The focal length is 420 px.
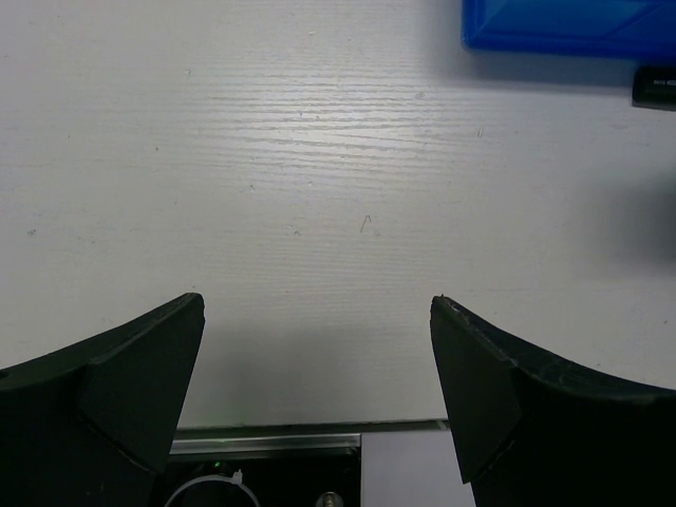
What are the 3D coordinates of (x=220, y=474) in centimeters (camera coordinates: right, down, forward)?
(-7.3, 14.4, 27.2)

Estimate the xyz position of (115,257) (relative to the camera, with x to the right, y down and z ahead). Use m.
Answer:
(-0.141, 0.000, 0.271)

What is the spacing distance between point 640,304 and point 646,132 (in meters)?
0.125

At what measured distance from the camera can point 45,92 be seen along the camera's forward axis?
25.9cm

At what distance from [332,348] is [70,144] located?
0.217 meters

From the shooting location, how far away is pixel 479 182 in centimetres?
28.6

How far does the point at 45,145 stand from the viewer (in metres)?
0.262

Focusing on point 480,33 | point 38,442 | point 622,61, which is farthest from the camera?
point 622,61

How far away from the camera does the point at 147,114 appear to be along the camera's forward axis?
0.870ft

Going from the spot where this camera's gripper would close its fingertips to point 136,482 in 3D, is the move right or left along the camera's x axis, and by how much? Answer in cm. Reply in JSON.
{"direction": "left", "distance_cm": 4.2}

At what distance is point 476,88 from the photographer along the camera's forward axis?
280mm

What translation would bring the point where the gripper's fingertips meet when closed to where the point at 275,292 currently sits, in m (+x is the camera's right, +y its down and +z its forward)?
(-0.032, 0.007, 0.132)

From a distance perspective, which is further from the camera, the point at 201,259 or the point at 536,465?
the point at 201,259

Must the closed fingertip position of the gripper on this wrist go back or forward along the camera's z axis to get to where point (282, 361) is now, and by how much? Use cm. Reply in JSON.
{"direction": "forward", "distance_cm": 13.6}

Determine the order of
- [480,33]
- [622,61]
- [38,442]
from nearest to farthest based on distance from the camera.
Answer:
[38,442]
[480,33]
[622,61]

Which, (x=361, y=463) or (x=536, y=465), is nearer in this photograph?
(x=536, y=465)

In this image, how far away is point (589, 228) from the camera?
29.5 cm

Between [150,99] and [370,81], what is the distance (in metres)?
0.143

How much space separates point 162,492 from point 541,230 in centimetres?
31.2

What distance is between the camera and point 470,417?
106 mm

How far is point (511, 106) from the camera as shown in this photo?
283 millimetres

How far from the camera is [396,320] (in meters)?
0.290

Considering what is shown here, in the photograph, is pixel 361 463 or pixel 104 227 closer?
pixel 104 227

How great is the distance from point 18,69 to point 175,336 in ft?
0.800

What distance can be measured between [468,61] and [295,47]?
117 millimetres

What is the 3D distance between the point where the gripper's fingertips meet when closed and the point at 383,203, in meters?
0.149

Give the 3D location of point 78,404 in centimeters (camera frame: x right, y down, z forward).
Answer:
(-4.8, 2.8, 7.8)
